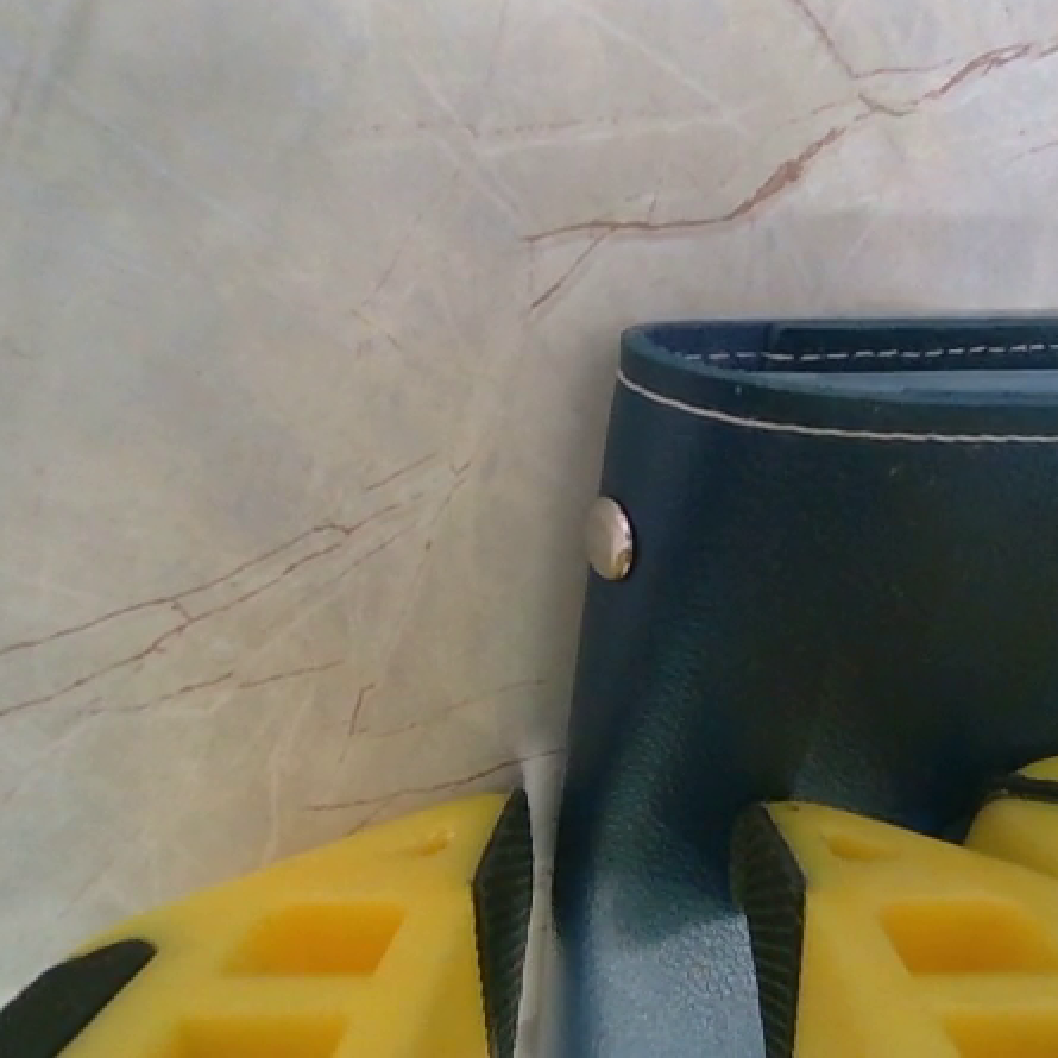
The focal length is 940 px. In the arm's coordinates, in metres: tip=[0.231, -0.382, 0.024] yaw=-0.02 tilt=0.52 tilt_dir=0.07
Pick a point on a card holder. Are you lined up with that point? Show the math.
Card holder: pixel (933, 607)
Where the gripper would land: (641, 843)
Offset right in the picture ≈ 0.024 m
Offset up in the picture ≈ 0.025 m
Picture right, in the arm's axes = (cos(yaw), sin(yaw)) = (cos(-0.02), sin(-0.02)) = (1.000, -0.020)
Picture up, in the arm's axes = (-sin(yaw), cos(yaw)) = (0.020, 1.000)
Move = offset right · picture right + offset up · picture up = 0.024 · (1.000, -0.020) + 0.025 · (0.020, 1.000) = (0.025, 0.025) m
New position = tip + move = (0.231, -0.382) + (0.025, 0.025) = (0.256, -0.357) m
Length of the move = √(0.025² + 0.025²) = 0.035 m
Lined up (within 0.02 m)? 0.035 ≥ 0.02, so no
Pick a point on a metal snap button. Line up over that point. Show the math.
Metal snap button: pixel (612, 540)
Where the gripper would land: (641, 843)
Offset right in the picture ≈ -0.003 m
Offset up in the picture ≈ 0.034 m
Picture right, in the arm's axes = (cos(yaw), sin(yaw)) = (cos(-0.02), sin(-0.02)) = (1.000, -0.020)
Picture up, in the arm's axes = (-sin(yaw), cos(yaw)) = (0.020, 1.000)
Move = offset right · picture right + offset up · picture up = -0.003 · (1.000, -0.020) + 0.034 · (0.020, 1.000) = (-0.002, 0.034) m
New position = tip + move = (0.231, -0.382) + (-0.002, 0.034) = (0.229, -0.348) m
Length of the move = √((-0.002)² + 0.034²) = 0.034 m
Lined up before moving (within 0.02 m)? 0.034 ≥ 0.02, so no
